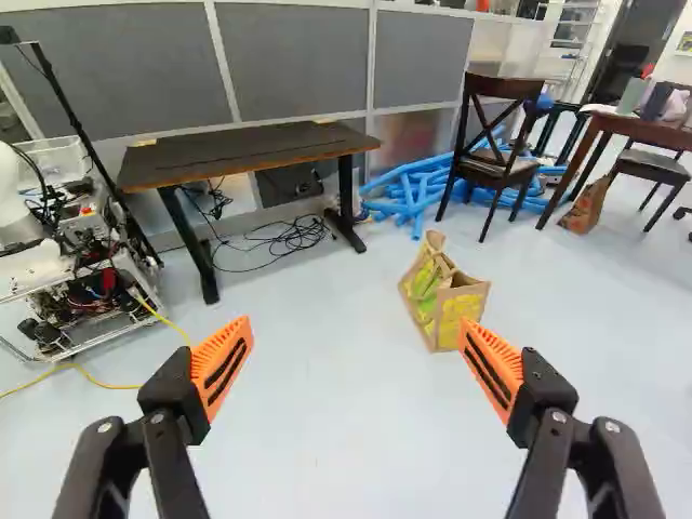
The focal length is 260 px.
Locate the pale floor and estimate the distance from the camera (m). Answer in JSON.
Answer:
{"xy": [313, 377], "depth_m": 1.039}

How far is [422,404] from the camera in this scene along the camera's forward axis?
0.962 meters

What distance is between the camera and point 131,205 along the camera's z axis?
1436 millimetres

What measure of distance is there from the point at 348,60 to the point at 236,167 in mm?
1111

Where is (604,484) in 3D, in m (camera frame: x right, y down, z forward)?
(0.090, 0.078, 0.089)

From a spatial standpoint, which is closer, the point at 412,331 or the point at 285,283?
the point at 412,331

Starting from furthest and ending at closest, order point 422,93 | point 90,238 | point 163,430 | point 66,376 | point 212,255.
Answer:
point 422,93, point 212,255, point 66,376, point 90,238, point 163,430

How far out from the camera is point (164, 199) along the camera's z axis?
110.1 centimetres

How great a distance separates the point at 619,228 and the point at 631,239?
144 mm

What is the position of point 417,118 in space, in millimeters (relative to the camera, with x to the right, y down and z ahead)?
(482, -1163, 1994)

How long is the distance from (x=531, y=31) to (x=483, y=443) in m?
2.941

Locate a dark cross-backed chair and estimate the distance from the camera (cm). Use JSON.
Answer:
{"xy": [496, 167], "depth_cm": 153.4}

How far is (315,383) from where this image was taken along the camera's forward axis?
1021 millimetres

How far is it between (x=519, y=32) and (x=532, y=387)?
293.2cm

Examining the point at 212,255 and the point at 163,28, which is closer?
the point at 163,28

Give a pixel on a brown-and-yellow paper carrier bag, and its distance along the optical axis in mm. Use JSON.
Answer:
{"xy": [441, 297], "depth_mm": 987}

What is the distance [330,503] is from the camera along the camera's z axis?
0.749m

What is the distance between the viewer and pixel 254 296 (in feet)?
4.501

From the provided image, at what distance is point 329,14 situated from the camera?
1.357 m

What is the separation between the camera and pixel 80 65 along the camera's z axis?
1.028 m
